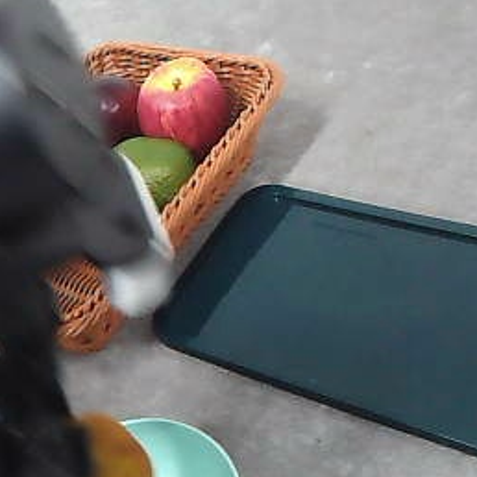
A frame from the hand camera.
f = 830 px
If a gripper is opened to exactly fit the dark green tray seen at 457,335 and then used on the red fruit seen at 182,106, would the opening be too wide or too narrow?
too wide
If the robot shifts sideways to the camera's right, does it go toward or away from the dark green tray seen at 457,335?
toward
